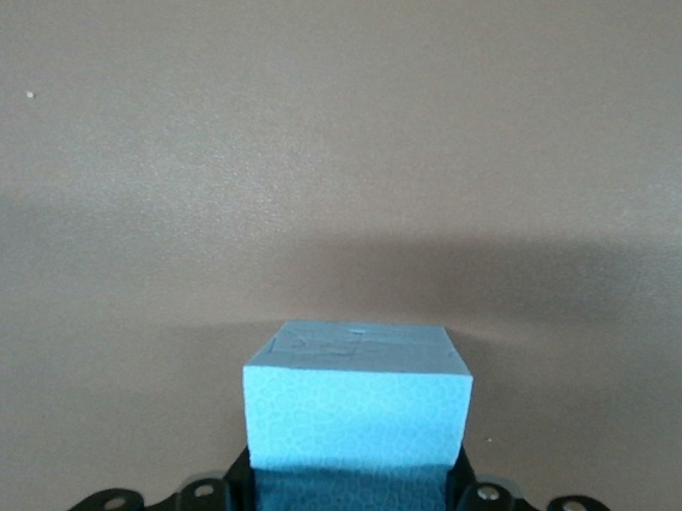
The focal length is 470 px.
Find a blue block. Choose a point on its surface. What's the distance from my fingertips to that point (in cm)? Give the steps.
Where the fingertips would meet: at (358, 468), depth ≈ 16.4 cm
Blue block: at (357, 407), depth ≈ 12.5 cm
Forward = object depth − fingertip depth = 12.5 − 16.4 = -3.9 cm
Right of the fingertips ≈ 0.2 cm
Down from the fingertips ≈ -3.2 cm
Straight-line distance = √(forward² + right² + down²) = √((-3.9)² + 0.2² + (-3.2)²) = 5.0 cm
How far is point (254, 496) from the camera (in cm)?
13.2
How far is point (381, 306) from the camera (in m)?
0.178
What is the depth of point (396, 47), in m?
0.167
